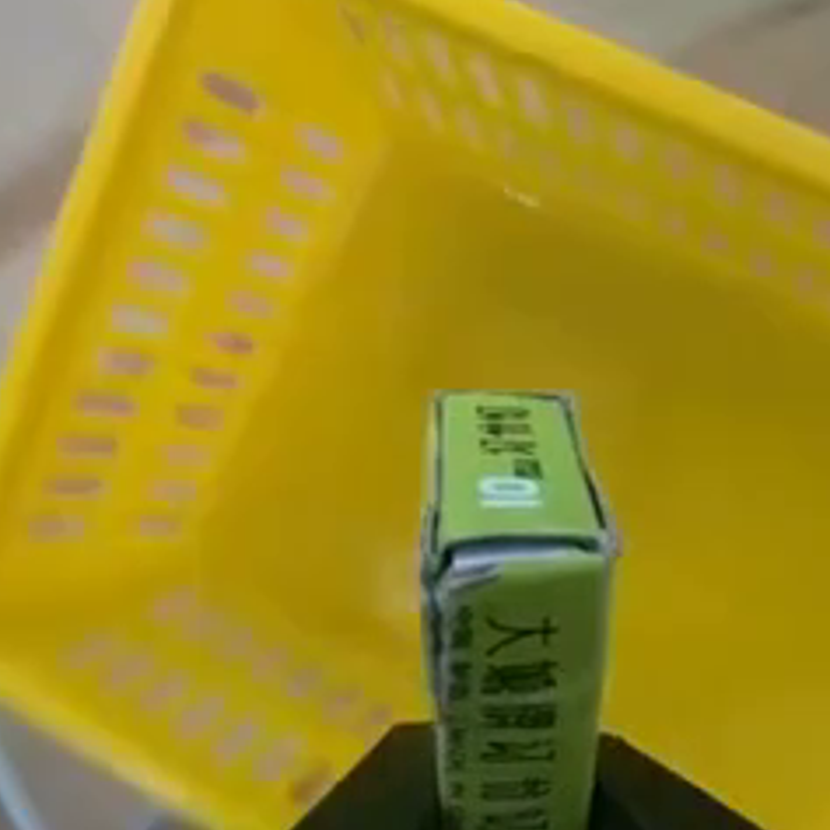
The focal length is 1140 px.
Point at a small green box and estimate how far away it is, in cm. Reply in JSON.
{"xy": [516, 541], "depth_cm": 7.7}
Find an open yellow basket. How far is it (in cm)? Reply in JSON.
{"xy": [814, 677], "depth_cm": 18.5}
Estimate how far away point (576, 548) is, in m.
0.08
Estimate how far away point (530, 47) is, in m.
0.13
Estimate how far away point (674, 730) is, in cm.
19.3
